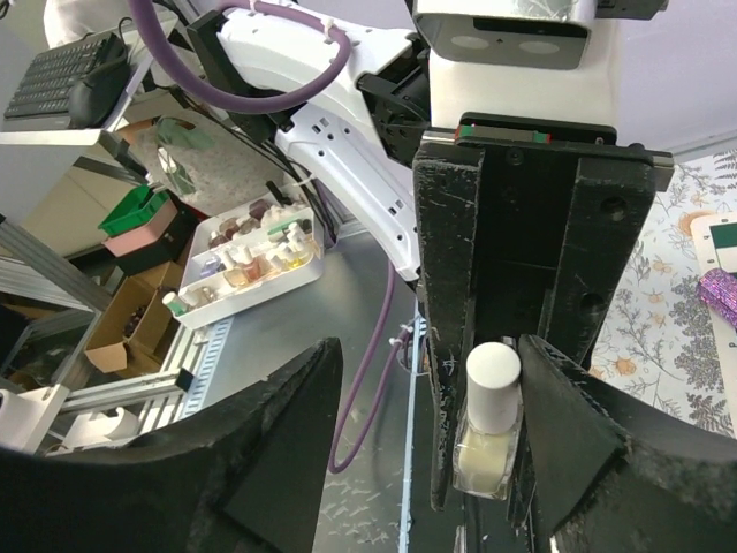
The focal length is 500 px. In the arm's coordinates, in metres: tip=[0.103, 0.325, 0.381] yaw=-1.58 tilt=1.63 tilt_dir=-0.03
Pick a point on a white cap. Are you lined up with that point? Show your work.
White cap: pixel (493, 365)
Spot straight below the gripper: (461, 389)
Offset right in the image ≈ 0.016 m
Offset up in the image ≈ -0.007 m (measured parallel to the ground, though from here the point appears above the landing spot)
Image right, in the arm's axes = (cos(yaw), sin(yaw)) = (cos(-1.58), sin(-1.58)) = (-0.009, -1.000)
Image up, in the arm's axes = (-sin(yaw), cos(yaw)) = (1.000, -0.009)
Move = offset right × image right + offset up × image up = 0.016 × (-0.009, -1.000) + (-0.007) × (1.000, -0.009) = (-0.007, -0.016) m
Goal = tip + move = (0.103, 0.325) + (-0.007, -0.016) = (0.096, 0.309) m
Length of the move = √((-0.007)² + (-0.016)²) = 0.017 m
Lined up (within 0.02 m)? 0.017 < 0.02, so yes
